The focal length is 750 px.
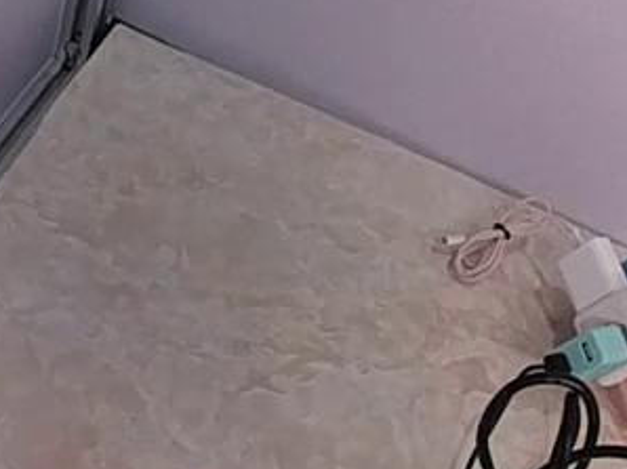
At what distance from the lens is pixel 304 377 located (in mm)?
439

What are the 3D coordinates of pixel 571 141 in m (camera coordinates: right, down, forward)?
(0.207, -0.071, 0.569)

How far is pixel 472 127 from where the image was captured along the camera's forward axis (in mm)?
581

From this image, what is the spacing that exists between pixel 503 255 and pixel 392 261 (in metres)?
0.103

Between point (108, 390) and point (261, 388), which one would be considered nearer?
point (108, 390)

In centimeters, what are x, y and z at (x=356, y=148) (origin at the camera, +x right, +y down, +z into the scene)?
(3.4, -6.7, 58.1)

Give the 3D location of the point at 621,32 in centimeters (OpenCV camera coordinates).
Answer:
(22.4, -14.1, 49.1)

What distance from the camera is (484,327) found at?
0.518 metres

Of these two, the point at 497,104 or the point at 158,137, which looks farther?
the point at 497,104

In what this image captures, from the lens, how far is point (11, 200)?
0.433 m

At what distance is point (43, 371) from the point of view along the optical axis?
37.8cm

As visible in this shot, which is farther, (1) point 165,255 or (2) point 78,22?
(2) point 78,22

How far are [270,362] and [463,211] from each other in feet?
0.743

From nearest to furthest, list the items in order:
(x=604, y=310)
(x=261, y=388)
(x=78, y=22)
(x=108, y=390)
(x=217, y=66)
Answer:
(x=108, y=390)
(x=261, y=388)
(x=604, y=310)
(x=78, y=22)
(x=217, y=66)

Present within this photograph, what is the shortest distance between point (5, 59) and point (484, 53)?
33.9 cm

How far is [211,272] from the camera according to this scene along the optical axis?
18.15 inches

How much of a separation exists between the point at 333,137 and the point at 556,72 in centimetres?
18.0

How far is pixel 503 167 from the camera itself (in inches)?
23.75

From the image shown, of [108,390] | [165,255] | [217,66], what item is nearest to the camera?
[108,390]

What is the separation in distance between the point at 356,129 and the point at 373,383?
0.227 metres

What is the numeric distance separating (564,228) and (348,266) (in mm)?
227

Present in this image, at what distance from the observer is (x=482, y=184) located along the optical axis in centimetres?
61.5

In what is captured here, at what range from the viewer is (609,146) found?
1.853ft
